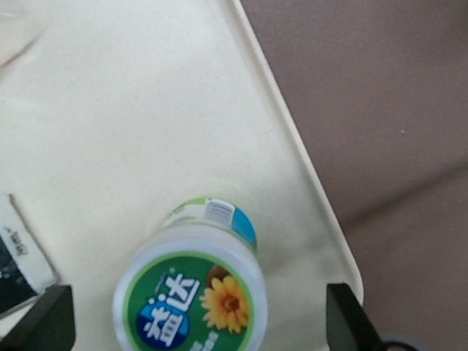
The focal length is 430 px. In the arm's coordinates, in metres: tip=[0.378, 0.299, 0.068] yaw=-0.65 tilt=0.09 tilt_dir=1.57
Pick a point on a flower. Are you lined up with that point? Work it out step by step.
Flower: pixel (227, 304)
Going straight down, the gripper lands at: (204, 288)
Error right in the picture ≈ 0.009 m
Error up in the picture ≈ -0.002 m
Picture right, in the arm's axes = (cos(yaw), sin(yaw)) = (cos(-0.65), sin(-0.65)) = (0.796, -0.605)
Picture up, in the arm's axes = (-sin(yaw), cos(yaw)) = (0.605, 0.796)
Move = error right × picture right + error up × picture up = 0.009 × (0.796, -0.605) + (-0.002) × (0.605, 0.796) = (0.006, -0.007) m
Goal = tip + move = (0.378, 0.299) + (0.006, -0.007) = (0.384, 0.292) m
Length of the move = √(0.006² + (-0.007)²) = 0.009 m
Lined up (within 0.02 m)? 0.009 < 0.02, so yes
